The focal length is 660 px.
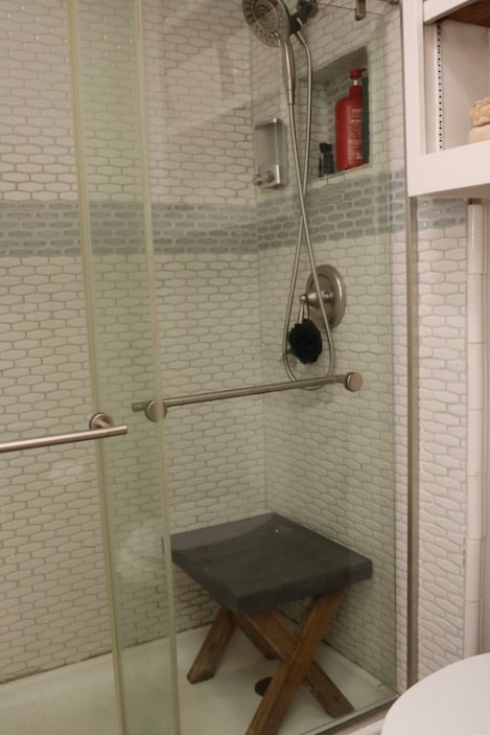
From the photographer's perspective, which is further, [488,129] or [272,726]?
[272,726]

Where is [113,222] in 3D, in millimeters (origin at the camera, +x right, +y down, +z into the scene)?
(-272, -300, 1335)

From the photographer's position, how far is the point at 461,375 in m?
1.58

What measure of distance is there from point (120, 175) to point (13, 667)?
113 centimetres

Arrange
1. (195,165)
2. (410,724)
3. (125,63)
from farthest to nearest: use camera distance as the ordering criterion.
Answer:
(195,165) > (125,63) > (410,724)

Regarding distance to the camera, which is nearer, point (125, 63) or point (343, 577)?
point (125, 63)

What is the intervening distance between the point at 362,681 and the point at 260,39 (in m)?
1.69

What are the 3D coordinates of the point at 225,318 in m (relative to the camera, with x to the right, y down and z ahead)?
(-0.05, -0.12, 1.65)

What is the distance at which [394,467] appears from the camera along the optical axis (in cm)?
179

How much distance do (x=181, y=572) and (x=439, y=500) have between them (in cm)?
67

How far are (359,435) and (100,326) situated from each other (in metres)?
0.78

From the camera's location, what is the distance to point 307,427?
1759mm

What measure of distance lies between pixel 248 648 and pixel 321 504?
0.42 metres

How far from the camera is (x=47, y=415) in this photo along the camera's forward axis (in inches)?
56.4

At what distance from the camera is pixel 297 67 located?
161 centimetres

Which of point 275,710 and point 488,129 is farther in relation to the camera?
point 275,710

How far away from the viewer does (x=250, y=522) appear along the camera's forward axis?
1735 mm

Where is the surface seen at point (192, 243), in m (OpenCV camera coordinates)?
(-0.13, -0.30, 1.59)

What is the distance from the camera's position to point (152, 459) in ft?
4.74

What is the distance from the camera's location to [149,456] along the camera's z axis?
1441mm

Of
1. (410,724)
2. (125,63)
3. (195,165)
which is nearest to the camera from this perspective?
(410,724)

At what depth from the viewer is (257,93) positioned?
5.24ft

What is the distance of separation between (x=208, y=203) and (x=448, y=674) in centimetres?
111
